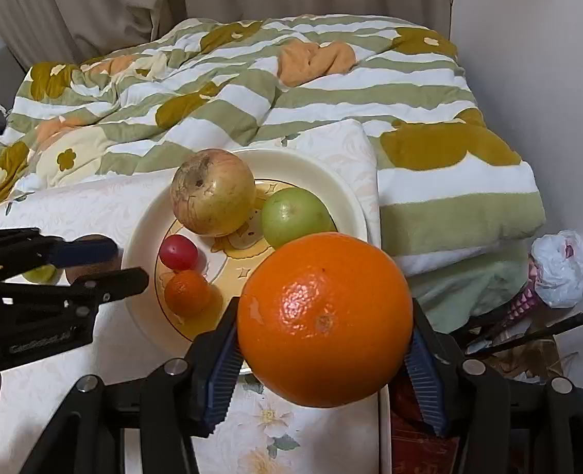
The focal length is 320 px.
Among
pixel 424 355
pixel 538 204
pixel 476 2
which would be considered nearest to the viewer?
pixel 424 355

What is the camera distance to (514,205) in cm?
36.1

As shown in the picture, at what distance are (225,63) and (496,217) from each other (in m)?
0.823

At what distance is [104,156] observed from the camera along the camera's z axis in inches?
27.65

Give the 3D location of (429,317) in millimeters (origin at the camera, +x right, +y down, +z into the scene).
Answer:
(251, 150, 531)

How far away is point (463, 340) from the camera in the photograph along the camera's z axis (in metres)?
0.655

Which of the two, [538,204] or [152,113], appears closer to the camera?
[538,204]

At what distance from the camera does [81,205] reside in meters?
0.342

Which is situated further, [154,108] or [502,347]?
[154,108]

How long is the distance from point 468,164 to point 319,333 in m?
0.409

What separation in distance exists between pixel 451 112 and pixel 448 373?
0.646 m

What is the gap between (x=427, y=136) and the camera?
1.455ft

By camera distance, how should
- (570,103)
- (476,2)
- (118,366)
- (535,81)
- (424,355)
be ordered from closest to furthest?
(424,355) < (118,366) < (570,103) < (535,81) < (476,2)

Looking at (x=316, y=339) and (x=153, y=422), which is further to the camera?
(x=316, y=339)

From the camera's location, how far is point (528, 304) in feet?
1.812

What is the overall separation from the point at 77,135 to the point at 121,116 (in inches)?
5.61

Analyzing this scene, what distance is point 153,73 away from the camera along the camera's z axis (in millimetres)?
888

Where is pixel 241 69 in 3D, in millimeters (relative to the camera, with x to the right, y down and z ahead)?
(-145, -456, 774)

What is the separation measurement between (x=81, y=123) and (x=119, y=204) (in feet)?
2.423

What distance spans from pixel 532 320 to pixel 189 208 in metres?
0.797

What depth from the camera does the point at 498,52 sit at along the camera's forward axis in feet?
2.117

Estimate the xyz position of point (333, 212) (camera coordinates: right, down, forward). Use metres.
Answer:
(0.035, -0.020, 0.257)

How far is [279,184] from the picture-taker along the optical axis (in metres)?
0.294
